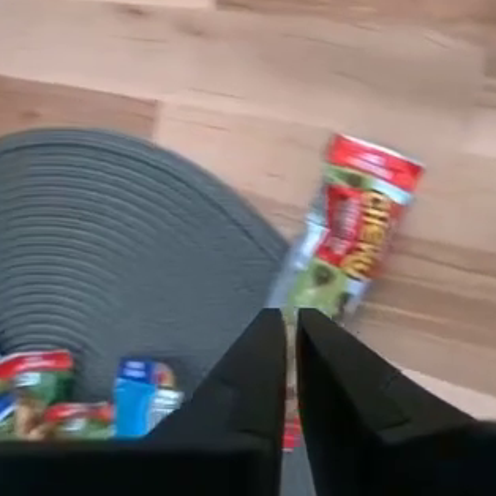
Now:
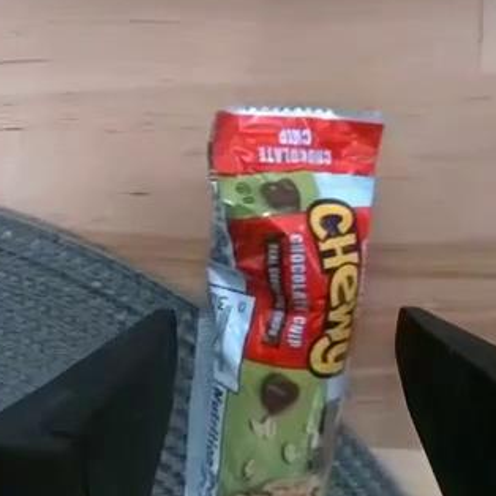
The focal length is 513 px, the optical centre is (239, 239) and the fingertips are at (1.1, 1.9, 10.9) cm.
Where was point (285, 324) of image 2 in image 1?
[337, 243]
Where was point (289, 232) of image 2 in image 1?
[352, 197]
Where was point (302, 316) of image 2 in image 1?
[347, 241]
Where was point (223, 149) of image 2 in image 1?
[333, 151]
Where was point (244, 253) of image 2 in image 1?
[328, 201]
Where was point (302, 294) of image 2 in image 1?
[349, 229]
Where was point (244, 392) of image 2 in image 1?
[307, 272]
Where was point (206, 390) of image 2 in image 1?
[289, 270]
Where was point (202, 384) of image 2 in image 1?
[288, 267]
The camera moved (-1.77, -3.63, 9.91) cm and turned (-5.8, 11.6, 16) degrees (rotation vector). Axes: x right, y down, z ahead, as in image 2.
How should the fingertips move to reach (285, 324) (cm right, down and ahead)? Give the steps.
In image 1: (337, 243)
Lens distortion: small
Without the rotation = (337, 243) rotated by (5.8, -11.6, -16) degrees = (224, 179)
Shift in y = 179 − 324 = -145 px
Pixels from centre = 179 − 239 = -60 px
Depth = (focal length × move down − pixels from centre × move ahead) / shift = (513 × (-3.63) − (-60) × 9.91) / (-145) = (-1862.19 − (-594.6)) / (-145) = -1267.59 / (-145) = 8.7 cm
Right of the camera = (x − centre x) × depth / focal length = (285 − 239) × 8.7 / 513 = 0.8 cm
Down from the camera = (y − centre y) × depth / focal length = (324 − 239) × 8.7 / 513 = 1.4 cm
From the fingertips = (right, down, depth) − fingertips = (0.8, 1.4, 8.7) − (1.1, 1.9, 10.9) = (-0.3, -0.5, -2.2) cm
Would closing now pinch that exact spot? maybe
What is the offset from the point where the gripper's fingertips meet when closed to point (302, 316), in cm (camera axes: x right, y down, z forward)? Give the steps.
In image 1: (347, 241)
Lens distortion: small
Without the rotation = (347, 241) rotated by (5.8, -11.6, -16) degrees = (232, 175)
Shift in y = 175 − 316 = -141 px
Pixels from centre = 175 − 239 = -64 px
Depth = (focal length × move down − pixels from centre × move ahead) / shift = (513 × (-3.63) − (-64) × 9.91) / (-141) = (-1862.19 − (-634.24)) / (-141) = -1227.95 / (-141) = 8.7 cm
Right of the camera = (x − centre x) × depth / focal length = (302 − 239) × 8.7 / 513 = 1.1 cm
Down from the camera = (y − centre y) × depth / focal length = (316 − 239) × 8.7 / 513 = 1.3 cm
From the fingertips = (right, down, depth) − fingertips = (1.1, 1.3, 8.7) − (1.1, 1.9, 10.9) = (0.0, -0.6, -2.2) cm
Would closing now pinch that exact spot? maybe
